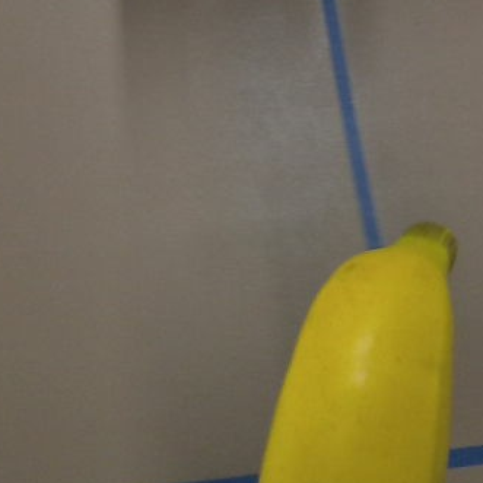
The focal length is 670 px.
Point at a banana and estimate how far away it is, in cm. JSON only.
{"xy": [362, 419], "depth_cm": 13.0}
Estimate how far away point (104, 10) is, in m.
0.531
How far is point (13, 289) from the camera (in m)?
0.450
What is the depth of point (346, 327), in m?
0.144
